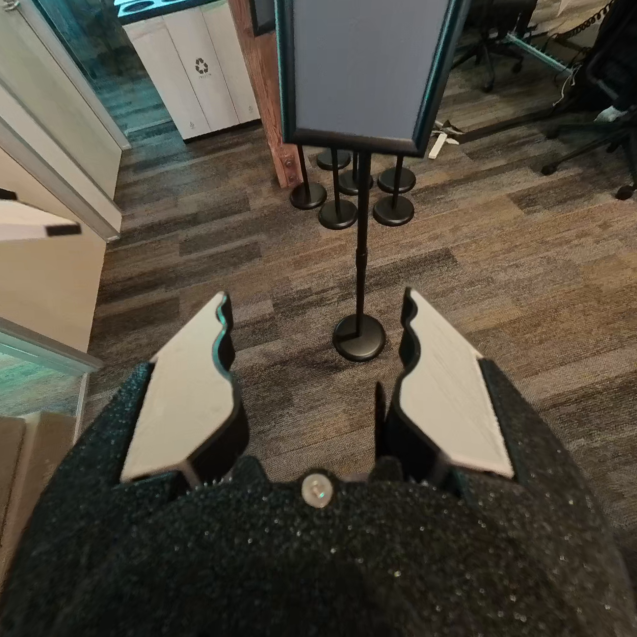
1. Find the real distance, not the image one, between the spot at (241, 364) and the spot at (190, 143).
It's about 215.6 centimeters.
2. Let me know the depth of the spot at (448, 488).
Close to 6.1 centimeters.
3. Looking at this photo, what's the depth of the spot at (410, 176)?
The depth is 174.2 centimeters.
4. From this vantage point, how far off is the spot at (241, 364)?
Its depth is about 130.0 centimeters.
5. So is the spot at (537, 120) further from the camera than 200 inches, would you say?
No.
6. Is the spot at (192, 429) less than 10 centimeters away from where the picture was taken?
Yes.
